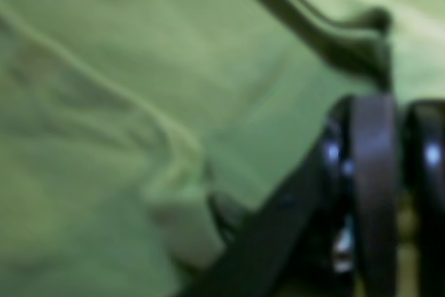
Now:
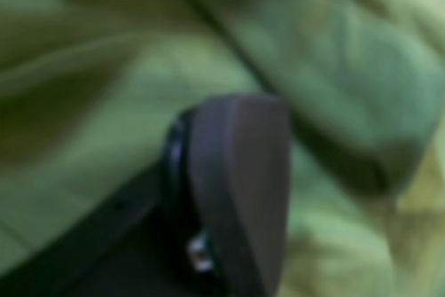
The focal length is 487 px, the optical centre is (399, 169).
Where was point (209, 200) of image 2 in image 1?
moved
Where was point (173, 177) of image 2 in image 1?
moved
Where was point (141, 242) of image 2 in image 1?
on the gripper
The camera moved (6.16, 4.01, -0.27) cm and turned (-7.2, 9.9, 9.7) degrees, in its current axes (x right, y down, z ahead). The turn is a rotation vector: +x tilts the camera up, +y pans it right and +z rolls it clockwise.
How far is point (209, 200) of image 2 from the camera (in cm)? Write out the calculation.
Same point in image 1: it moved, so can't triangulate
Depth by eye: about 7.8 cm
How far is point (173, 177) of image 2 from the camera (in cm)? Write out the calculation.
Same point in image 1: it moved, so can't triangulate
Depth by eye: about 7.8 cm
